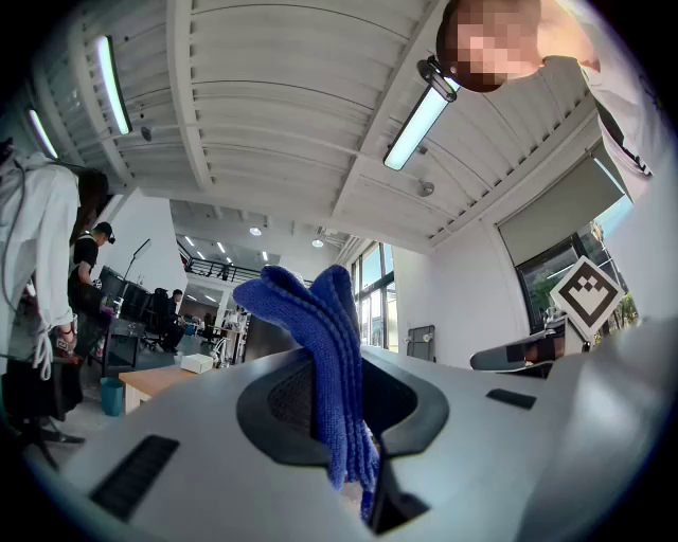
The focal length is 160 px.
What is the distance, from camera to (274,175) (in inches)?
73.02

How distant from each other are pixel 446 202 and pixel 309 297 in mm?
2741

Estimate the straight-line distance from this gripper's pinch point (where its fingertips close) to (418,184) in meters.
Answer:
1.911

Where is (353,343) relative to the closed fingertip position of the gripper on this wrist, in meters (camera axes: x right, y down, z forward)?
(0.001, -0.009, -0.020)

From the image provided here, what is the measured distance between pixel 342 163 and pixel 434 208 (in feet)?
4.989

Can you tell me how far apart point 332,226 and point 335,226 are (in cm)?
4.7

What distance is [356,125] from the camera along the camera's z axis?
1287 millimetres

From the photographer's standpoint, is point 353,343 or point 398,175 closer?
point 353,343

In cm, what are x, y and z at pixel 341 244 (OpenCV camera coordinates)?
(14.4, -113.9, 751.7)

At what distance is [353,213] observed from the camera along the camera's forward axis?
7.794 feet

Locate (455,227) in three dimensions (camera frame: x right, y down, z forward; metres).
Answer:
(1.950, -0.689, 2.311)

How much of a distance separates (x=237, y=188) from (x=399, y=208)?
93.60 inches

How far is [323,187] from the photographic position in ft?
6.689

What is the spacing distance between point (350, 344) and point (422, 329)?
3167mm

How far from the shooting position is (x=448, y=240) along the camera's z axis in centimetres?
249.6

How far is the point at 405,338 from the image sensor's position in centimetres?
301.3

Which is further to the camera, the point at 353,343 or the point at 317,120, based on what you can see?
the point at 317,120

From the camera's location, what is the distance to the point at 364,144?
131.8cm

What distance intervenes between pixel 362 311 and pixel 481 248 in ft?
15.228

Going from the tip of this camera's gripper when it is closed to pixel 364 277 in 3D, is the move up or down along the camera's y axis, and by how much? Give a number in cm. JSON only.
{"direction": "down", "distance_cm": 35.0}

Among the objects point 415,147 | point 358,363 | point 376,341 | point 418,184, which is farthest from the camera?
point 376,341

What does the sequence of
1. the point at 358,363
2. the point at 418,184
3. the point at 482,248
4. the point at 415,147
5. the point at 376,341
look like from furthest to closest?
the point at 376,341
the point at 482,248
the point at 418,184
the point at 415,147
the point at 358,363

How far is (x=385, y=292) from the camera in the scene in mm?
4796

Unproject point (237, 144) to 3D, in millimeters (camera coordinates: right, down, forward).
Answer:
(-1180, -1453, 1422)

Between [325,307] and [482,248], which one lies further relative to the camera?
[482,248]

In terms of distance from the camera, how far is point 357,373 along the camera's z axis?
0.281ft

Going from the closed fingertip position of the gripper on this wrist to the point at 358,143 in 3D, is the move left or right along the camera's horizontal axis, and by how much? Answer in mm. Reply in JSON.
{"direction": "right", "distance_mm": 204}
